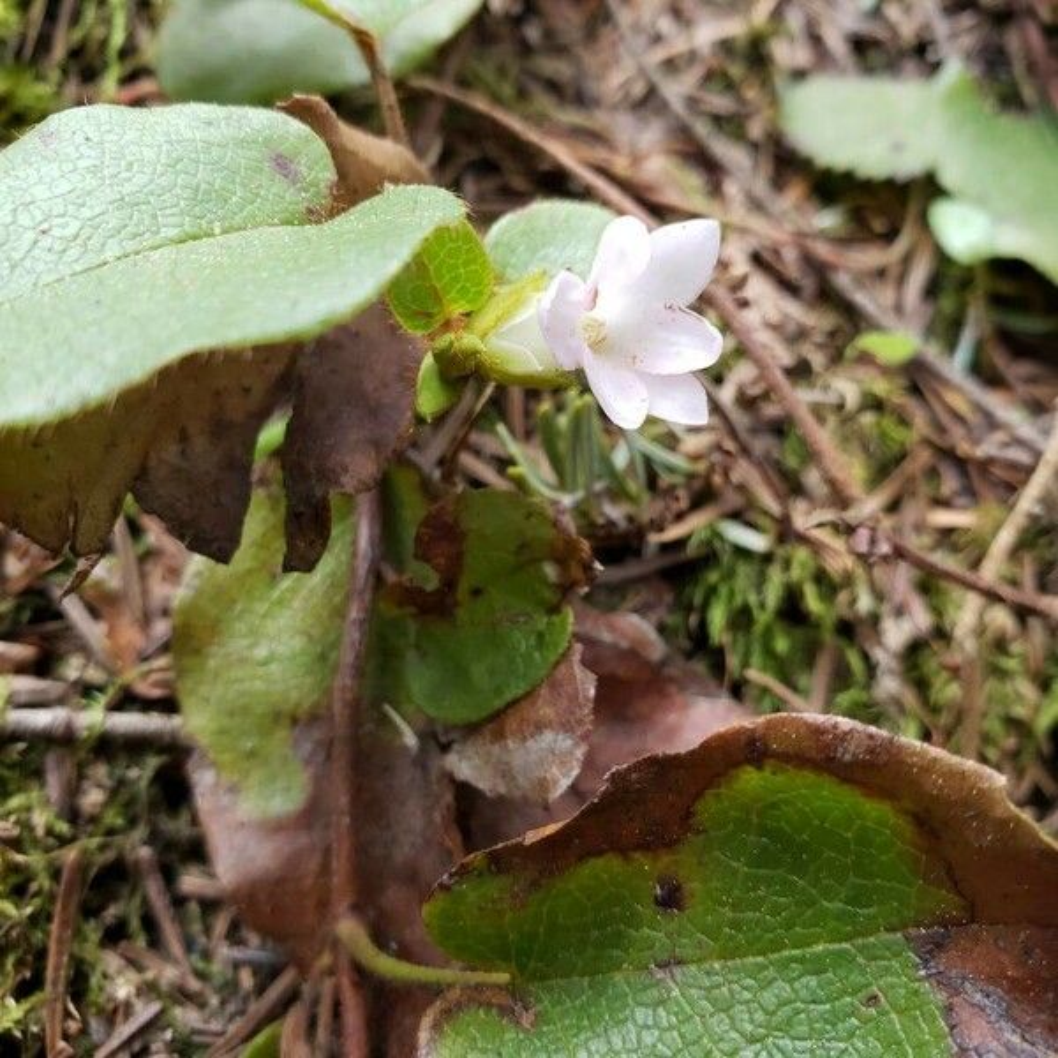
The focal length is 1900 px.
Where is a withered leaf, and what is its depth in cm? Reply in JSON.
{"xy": [621, 718], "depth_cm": 14.7}
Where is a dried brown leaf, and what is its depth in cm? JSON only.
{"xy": [344, 422], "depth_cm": 13.2}
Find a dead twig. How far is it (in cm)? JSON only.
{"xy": [538, 143], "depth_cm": 16.9}
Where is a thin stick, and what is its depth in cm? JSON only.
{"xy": [346, 752], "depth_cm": 14.3}
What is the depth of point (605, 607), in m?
0.155
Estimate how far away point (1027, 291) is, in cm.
17.8
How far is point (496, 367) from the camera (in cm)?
13.2
